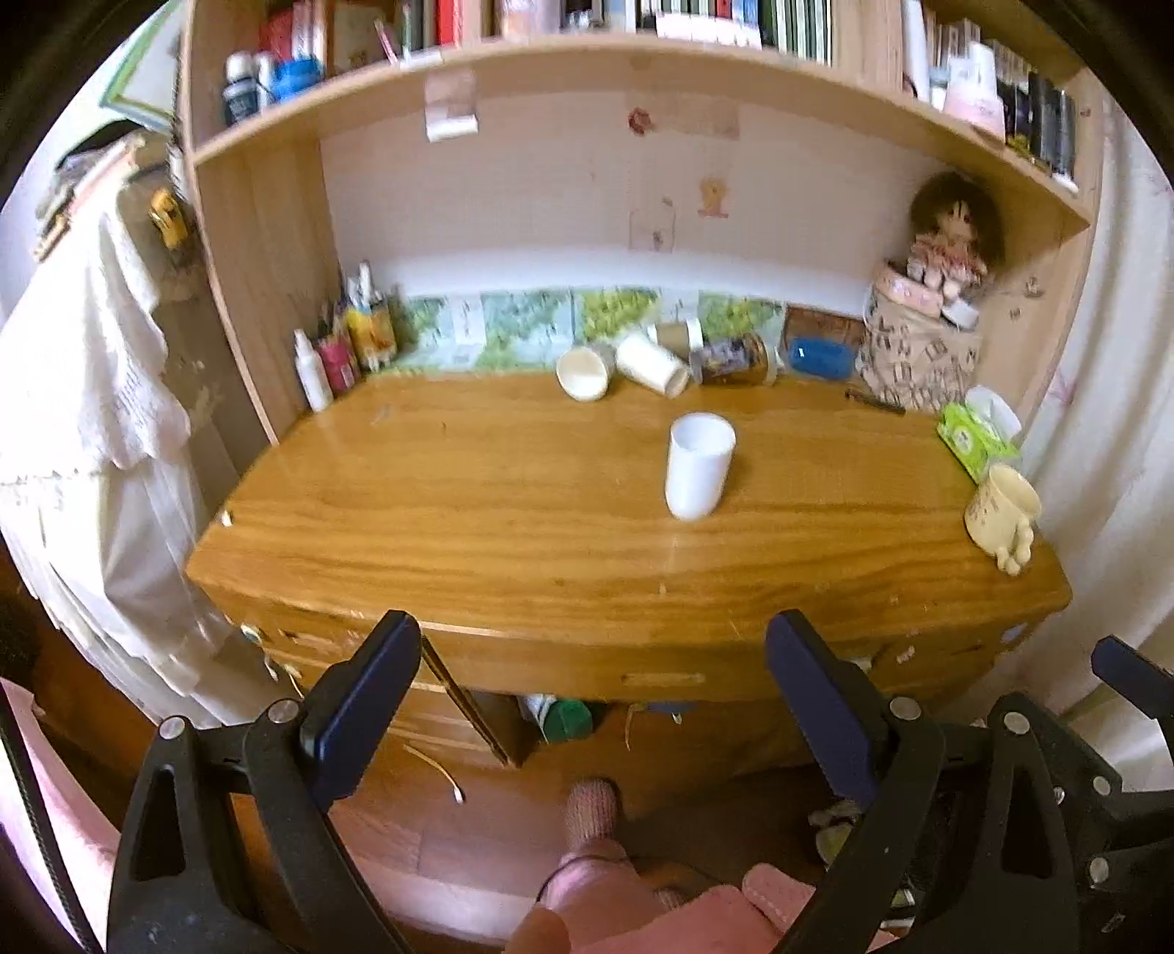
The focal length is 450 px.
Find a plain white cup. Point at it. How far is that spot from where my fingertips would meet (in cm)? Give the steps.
Where the fingertips would meet: at (586, 609), depth: about 13.1 cm
Plain white cup: at (703, 439), depth: about 42.1 cm
Forward = object depth - fingertip depth = 42.1 - 13.1 = 29.0 cm
Right of the fingertips: about 11.1 cm
Down from the fingertips: about -8.5 cm
Straight-line distance = sqrt(forward^2 + right^2 + down^2) = sqrt(29.0^2 + 11.1^2 + (-8.5)^2) = 32.2 cm
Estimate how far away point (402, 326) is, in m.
0.74
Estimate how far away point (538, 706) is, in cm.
76.3
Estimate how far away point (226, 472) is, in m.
0.55
